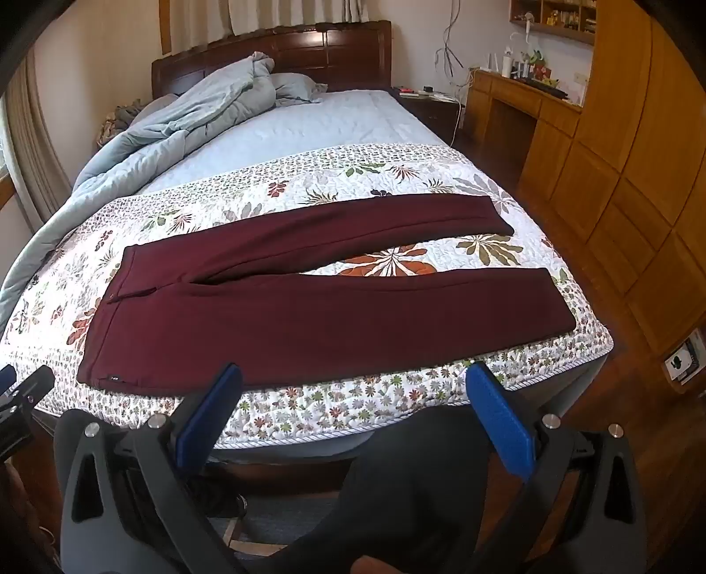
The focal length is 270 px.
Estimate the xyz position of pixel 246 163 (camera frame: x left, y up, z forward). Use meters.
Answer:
(0.381, 0.437, 0.809)

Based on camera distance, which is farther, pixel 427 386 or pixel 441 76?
pixel 441 76

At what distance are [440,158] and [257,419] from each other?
819 mm

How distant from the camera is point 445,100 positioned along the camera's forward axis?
1.61 meters

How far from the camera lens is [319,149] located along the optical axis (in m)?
0.80

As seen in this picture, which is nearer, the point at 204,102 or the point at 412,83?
the point at 204,102

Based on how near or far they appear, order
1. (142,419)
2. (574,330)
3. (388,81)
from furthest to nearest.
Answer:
1. (388,81)
2. (574,330)
3. (142,419)

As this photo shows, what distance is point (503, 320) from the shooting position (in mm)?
367

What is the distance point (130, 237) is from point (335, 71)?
70.54 inches

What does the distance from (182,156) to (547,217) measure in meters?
2.07

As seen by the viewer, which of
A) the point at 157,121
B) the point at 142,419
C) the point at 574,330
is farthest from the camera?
the point at 157,121

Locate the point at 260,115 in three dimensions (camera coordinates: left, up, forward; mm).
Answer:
(514, 940, 1174)

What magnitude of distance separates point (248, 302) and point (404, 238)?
29.5 cm

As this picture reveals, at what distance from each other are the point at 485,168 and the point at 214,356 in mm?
2174

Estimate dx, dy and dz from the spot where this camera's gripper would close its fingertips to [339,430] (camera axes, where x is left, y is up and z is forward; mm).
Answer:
(21, -140, 173)

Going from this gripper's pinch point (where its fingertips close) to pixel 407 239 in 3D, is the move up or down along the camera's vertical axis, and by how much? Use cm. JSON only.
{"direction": "up", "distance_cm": 12.6}

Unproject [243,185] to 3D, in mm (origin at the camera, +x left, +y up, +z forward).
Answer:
(328, 303, 696)

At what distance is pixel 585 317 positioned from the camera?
1.242 ft

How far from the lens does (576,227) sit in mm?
1160

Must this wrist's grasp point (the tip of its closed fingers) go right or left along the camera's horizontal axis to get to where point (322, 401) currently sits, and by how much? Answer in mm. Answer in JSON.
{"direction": "left", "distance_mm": 43}

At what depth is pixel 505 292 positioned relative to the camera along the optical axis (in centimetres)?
39.8

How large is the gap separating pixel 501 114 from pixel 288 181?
1978 mm

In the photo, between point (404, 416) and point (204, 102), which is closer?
point (404, 416)

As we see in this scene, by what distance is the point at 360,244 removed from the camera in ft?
1.55

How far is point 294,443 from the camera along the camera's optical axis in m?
0.30

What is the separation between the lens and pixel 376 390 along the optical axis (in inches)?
12.83

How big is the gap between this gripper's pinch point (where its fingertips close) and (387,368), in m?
0.22
